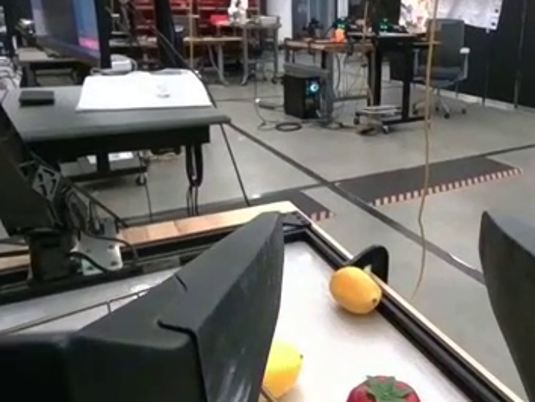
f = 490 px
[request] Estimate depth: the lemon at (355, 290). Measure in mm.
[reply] 615 millimeters
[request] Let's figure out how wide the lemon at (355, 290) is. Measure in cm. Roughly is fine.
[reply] 6 centimeters
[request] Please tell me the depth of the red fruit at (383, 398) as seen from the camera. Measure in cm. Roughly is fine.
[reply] 41 centimeters
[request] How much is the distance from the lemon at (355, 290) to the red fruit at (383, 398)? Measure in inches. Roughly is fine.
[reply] 8 inches
